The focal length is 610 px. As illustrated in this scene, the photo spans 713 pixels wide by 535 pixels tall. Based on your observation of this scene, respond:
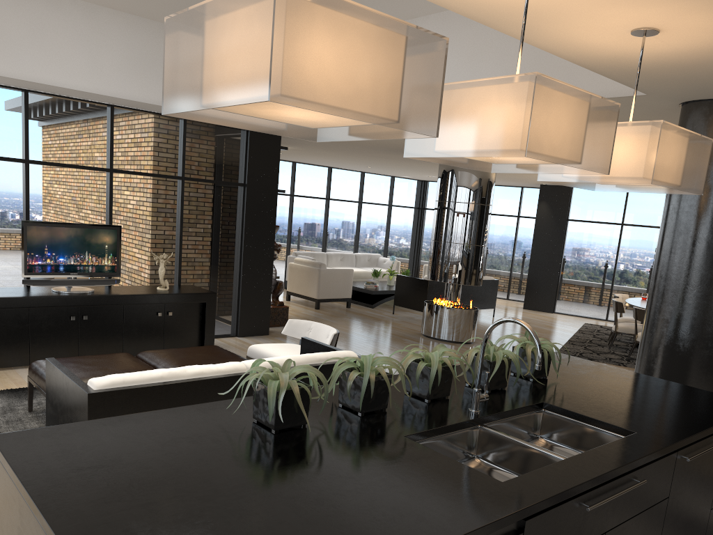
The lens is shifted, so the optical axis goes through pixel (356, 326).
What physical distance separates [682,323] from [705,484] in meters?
1.81

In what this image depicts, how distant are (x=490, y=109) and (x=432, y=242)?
7377mm

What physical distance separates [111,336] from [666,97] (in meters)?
5.57

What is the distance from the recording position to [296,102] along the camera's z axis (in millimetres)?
1354

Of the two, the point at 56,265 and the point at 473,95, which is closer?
the point at 473,95

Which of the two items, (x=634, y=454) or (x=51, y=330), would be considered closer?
(x=634, y=454)

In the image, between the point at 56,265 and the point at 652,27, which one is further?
the point at 56,265

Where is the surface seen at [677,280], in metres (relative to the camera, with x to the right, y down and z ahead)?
(2.19, -0.31, 4.19)

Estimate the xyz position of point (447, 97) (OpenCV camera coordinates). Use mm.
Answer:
(319, -801, 2156)

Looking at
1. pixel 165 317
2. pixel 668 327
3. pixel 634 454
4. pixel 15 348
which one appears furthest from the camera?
pixel 165 317

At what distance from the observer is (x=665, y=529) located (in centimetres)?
246

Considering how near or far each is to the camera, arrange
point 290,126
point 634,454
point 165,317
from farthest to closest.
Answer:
point 165,317, point 634,454, point 290,126

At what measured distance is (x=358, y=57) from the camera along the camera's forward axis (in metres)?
1.44

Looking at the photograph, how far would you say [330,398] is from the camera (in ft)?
8.27

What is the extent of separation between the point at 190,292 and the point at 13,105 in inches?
101

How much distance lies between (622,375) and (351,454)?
2.06 m

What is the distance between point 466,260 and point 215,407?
283 inches

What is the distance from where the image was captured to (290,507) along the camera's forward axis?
1579 mm

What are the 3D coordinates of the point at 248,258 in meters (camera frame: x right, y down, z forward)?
(-1.44, -0.91, 8.22)

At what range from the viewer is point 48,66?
227 inches

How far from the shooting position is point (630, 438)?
2.35 metres

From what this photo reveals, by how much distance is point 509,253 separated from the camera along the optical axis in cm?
1504

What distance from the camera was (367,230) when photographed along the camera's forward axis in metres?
14.9
